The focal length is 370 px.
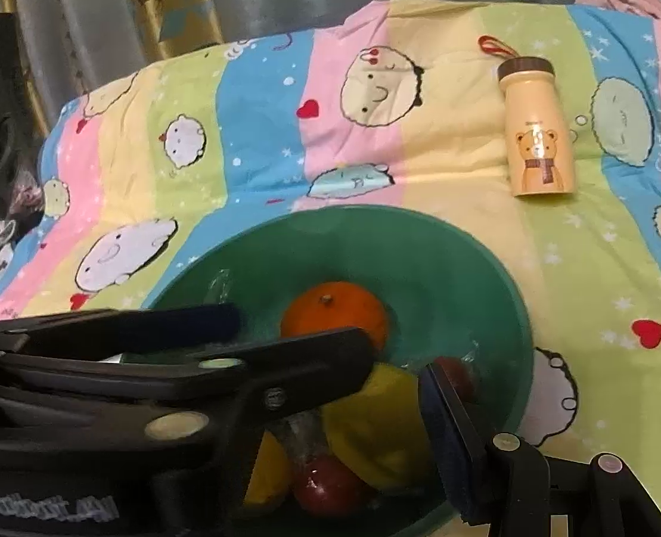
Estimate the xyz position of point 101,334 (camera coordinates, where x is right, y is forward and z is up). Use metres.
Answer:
(-0.086, 0.117, -0.024)

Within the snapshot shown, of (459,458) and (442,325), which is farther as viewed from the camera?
(442,325)

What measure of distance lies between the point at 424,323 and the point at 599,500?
177 mm

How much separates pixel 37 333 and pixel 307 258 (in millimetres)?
181

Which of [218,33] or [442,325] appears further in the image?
[218,33]

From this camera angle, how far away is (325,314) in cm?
20.5

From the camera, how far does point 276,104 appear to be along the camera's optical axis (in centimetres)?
41.3

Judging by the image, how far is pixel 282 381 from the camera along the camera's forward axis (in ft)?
0.242

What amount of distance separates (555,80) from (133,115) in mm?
573

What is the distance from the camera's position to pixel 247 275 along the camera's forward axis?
245mm

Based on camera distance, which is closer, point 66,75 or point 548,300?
point 548,300

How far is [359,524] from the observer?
5.67 inches

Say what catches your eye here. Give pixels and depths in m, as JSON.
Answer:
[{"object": "cream bear bottle", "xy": [539, 126], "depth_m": 0.284}, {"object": "yellow-green pear", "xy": [378, 430], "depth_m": 0.147}, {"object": "green bowl", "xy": [474, 257], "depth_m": 0.179}]

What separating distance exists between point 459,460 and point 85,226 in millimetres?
650

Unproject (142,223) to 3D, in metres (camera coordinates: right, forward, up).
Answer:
(-0.274, 0.483, 0.067)

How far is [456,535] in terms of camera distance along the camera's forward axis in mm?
135

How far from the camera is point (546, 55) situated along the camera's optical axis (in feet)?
1.014

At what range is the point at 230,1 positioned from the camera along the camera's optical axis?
685 mm
